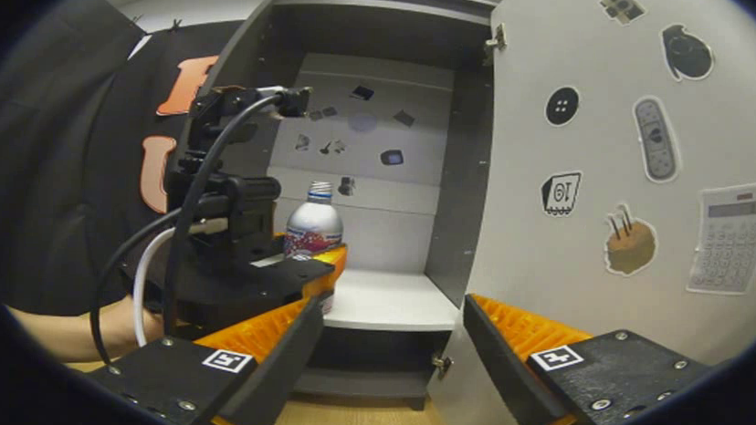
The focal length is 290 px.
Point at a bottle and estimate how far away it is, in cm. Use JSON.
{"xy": [313, 233], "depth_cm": 34.7}
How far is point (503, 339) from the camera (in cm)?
9.6
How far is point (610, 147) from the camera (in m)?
0.15
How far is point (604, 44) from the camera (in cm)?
14.2
